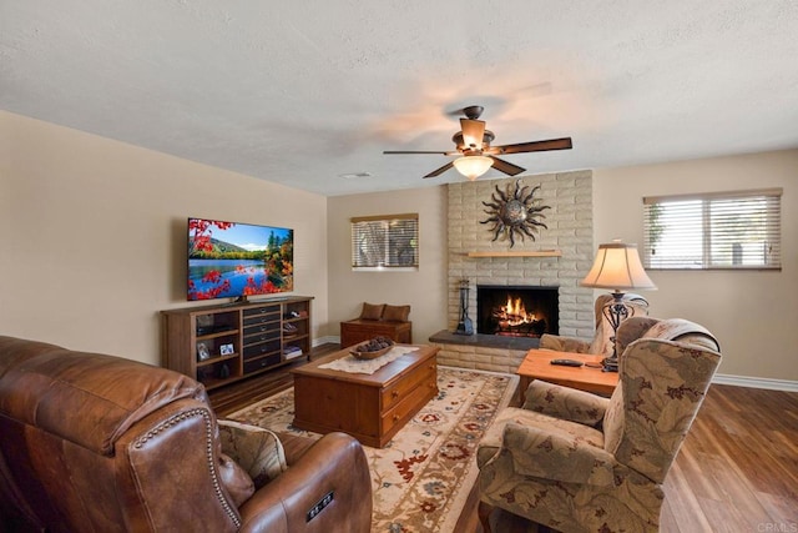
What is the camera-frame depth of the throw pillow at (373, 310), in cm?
556.6
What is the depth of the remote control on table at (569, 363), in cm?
248.8
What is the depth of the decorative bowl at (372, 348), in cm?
310.1
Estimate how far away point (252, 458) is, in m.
1.249
